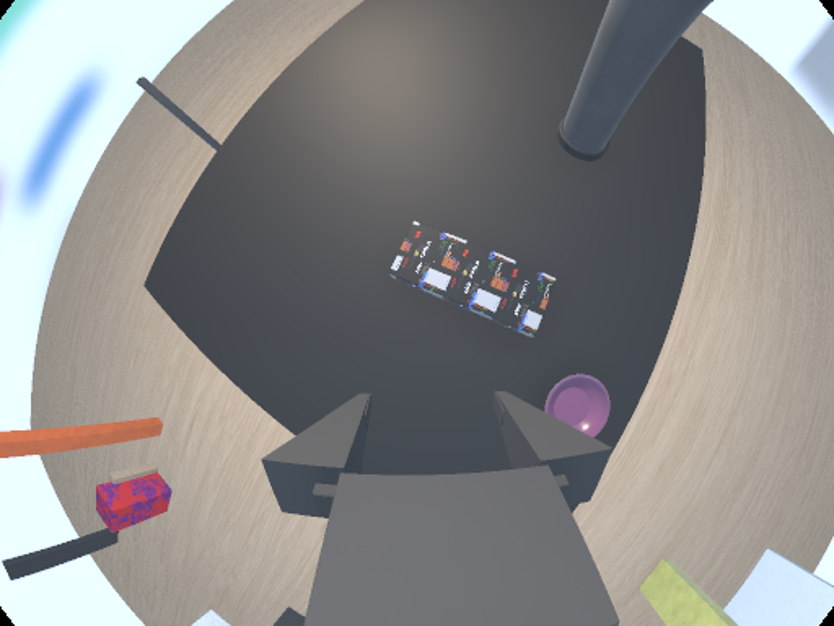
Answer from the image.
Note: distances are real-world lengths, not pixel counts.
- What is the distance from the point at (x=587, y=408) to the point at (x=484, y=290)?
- 8.5 inches.
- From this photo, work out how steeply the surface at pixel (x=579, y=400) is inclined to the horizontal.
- 1 degree.
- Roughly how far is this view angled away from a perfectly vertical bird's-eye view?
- 11 degrees.
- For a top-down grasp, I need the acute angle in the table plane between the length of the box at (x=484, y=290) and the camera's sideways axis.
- 25 degrees.
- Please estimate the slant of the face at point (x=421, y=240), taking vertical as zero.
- 90 degrees.
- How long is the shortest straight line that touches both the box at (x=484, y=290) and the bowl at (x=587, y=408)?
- 2.7 inches.
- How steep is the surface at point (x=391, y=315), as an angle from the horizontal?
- 0 degrees.
